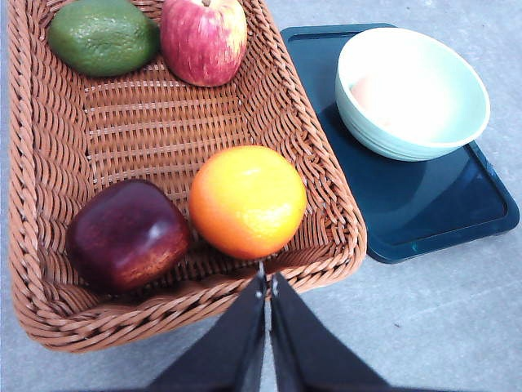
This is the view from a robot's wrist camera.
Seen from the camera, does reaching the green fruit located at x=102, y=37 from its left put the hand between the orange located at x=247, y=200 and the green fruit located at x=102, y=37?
No.
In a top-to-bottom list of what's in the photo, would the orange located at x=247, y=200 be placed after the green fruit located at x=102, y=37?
Yes.
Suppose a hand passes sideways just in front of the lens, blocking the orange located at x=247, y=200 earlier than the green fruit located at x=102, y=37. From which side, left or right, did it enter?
Right.
